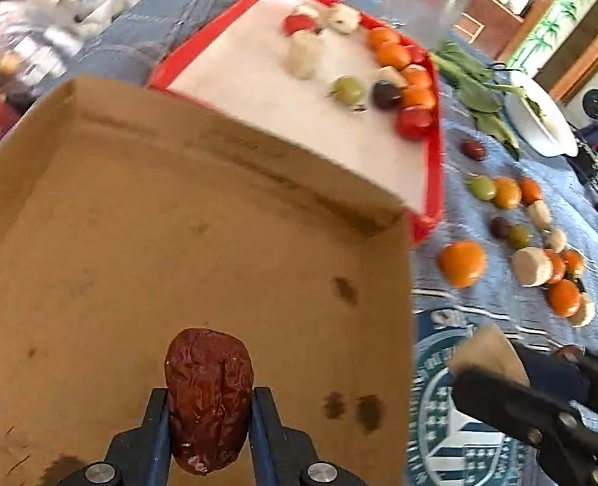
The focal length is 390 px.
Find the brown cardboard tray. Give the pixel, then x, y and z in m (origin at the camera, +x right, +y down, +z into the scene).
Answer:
(79,276), at (-0.097, 0.013, 0.152)

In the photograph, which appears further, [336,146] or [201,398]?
[336,146]

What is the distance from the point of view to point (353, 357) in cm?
19.8

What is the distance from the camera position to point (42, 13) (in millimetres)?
510

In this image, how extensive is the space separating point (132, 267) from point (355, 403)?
128 millimetres

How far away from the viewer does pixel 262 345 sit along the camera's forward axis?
177mm

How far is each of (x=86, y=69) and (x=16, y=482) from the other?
0.810 feet

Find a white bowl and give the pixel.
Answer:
(548,119)

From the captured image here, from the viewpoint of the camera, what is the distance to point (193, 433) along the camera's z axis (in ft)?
0.306

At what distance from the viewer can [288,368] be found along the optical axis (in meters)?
0.178

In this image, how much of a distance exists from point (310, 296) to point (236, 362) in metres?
0.102

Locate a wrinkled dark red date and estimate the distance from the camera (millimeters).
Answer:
(209,398), 97 millimeters

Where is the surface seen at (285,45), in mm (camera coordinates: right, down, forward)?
(-4, -187, 333)

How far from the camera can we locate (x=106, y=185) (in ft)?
0.595

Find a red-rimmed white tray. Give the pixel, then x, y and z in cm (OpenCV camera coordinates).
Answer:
[431, 182], at (10.3, -4.8, 28.1)

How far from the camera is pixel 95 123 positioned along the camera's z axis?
19.2cm

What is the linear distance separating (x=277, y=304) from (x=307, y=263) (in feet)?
0.110

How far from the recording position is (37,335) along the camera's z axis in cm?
13.0

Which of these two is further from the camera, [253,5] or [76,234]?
[253,5]

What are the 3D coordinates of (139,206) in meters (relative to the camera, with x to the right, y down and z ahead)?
(-0.080, -0.020, 0.184)

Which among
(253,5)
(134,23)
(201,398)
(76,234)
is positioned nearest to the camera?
(201,398)
